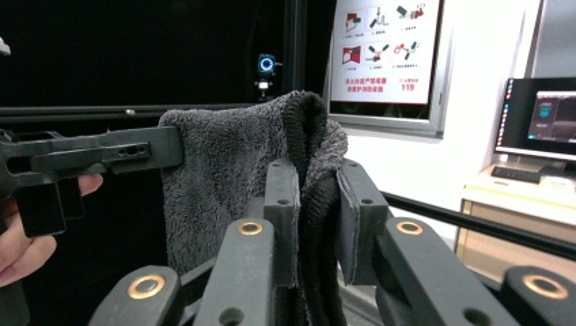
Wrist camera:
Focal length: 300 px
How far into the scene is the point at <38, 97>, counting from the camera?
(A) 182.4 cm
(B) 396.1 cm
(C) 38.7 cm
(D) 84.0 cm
D
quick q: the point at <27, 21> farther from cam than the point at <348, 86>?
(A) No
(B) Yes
A
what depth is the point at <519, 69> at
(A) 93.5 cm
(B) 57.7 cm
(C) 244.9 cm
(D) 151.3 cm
D
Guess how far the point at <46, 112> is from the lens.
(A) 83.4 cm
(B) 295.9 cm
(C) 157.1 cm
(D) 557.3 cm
A
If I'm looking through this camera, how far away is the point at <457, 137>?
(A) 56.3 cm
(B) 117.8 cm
B
